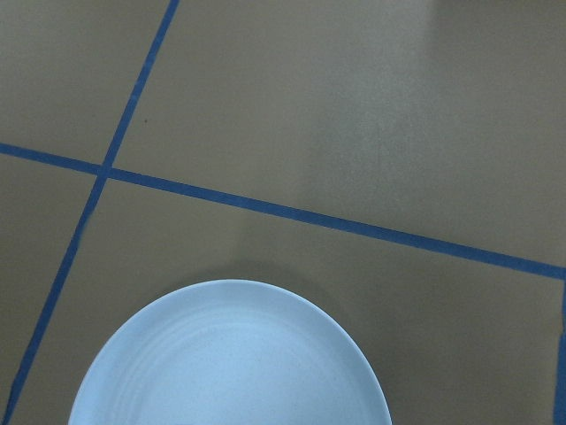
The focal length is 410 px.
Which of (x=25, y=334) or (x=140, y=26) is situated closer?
(x=25, y=334)

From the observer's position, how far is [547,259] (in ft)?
1.056

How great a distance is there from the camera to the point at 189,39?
0.412m

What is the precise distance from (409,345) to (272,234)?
0.458ft

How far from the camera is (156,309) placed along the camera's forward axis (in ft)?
1.032

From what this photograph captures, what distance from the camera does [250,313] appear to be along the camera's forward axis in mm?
320

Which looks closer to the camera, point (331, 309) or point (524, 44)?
point (331, 309)

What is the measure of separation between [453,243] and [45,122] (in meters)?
0.395

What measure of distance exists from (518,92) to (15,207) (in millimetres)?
469

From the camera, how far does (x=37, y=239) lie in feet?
1.204

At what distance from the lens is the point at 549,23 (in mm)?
379

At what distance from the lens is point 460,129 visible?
1.175 ft

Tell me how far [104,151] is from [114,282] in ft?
0.408

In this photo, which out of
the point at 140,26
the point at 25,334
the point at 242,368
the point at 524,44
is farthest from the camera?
the point at 140,26

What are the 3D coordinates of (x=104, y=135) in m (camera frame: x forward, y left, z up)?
(0.391, 0.171, 0.073)

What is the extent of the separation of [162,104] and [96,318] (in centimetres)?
20.4

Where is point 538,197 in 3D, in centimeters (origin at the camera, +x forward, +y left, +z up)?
(33.6, -20.9, 1.2)

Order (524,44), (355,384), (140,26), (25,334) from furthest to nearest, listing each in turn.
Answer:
(140,26), (524,44), (25,334), (355,384)

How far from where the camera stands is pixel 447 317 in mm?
317

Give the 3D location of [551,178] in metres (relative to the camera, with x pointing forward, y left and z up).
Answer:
(0.339, -0.222, 0.027)

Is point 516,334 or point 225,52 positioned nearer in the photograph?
point 516,334

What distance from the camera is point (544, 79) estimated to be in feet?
1.195

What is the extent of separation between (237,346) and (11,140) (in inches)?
11.82
